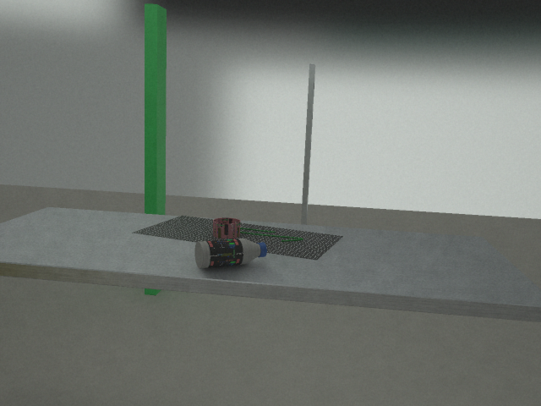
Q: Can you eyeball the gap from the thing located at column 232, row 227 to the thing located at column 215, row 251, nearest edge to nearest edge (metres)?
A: around 0.175 meters
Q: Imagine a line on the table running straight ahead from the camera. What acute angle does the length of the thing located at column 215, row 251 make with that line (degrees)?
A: around 65°
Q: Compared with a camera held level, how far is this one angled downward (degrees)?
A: around 10°
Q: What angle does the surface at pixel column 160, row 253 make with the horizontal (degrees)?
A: around 0°
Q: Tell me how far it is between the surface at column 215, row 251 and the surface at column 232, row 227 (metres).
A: around 0.249 meters
